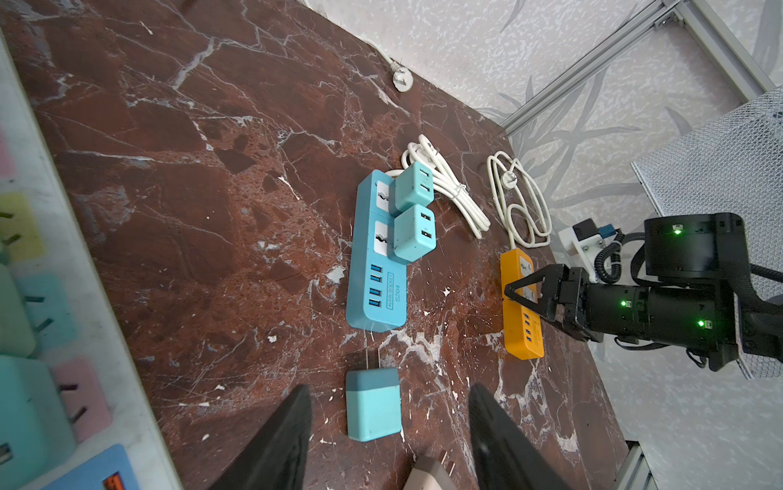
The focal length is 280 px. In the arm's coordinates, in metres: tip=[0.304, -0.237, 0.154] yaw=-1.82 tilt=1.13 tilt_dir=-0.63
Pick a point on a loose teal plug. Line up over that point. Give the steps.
Loose teal plug: pixel (373, 403)
Spot straight below the gripper: (263, 407)
Error right in the picture ≈ 0.076 m
Error up in the picture ≈ 0.003 m
Picture right, in the arm's axes = (cos(yaw), sin(yaw)) = (cos(-1.82), sin(-1.82)) = (-0.247, -0.969)
Picture up, in the arm's axes = (-sin(yaw), cos(yaw)) = (0.969, -0.247)
Move = error right · picture right + error up · picture up = 0.076 · (-0.247, -0.969) + 0.003 · (0.969, -0.247) = (-0.016, -0.074) m
New position = tip + move = (0.304, -0.237) + (-0.016, -0.074) = (0.288, -0.311) m
Length of the move = √((-0.016)² + (-0.074)²) = 0.076 m
Lined up already (within 0.02 m)? 0.076 ≥ 0.02, so no
